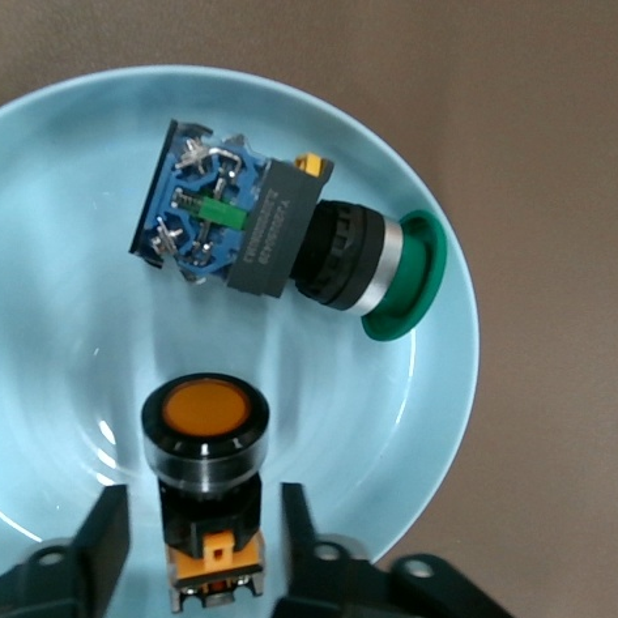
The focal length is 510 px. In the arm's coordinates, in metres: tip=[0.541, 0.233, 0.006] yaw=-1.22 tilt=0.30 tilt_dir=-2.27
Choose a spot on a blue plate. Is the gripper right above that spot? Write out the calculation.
Blue plate: pixel (4, 340)
Spot straight below the gripper: (204, 510)
Error right in the image ≈ -0.057 m
Error up in the image ≈ 0.058 m
Image right, in the arm's axes = (cos(yaw), sin(yaw)) = (cos(-1.22), sin(-1.22)) = (0.344, -0.939)
Image up, in the arm's axes = (-sin(yaw), cos(yaw)) = (0.939, 0.344)
Move = error right · image right + error up · image up = -0.057 · (0.344, -0.939) + 0.058 · (0.939, 0.344) = (0.035, 0.073) m
New position = tip + move = (0.541, 0.233) + (0.035, 0.073) = (0.576, 0.306) m
Distance to move = √(0.035² + 0.073²) = 0.081 m
Lined up (within 0.02 m)? 0.081 ≥ 0.02, so no
